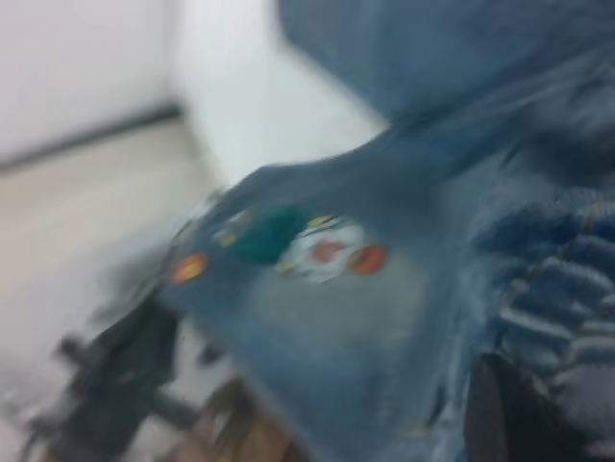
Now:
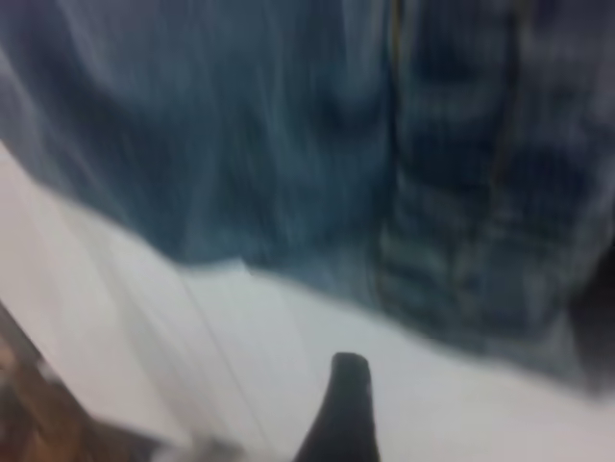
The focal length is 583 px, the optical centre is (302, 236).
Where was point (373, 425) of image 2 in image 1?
on the gripper
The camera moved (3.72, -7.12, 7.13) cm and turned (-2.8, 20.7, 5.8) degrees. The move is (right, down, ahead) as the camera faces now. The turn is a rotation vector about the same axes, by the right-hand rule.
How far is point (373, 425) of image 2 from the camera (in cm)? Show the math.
In image 1: it moves with the camera, so can't triangulate
Depth ≈ 9.6 cm
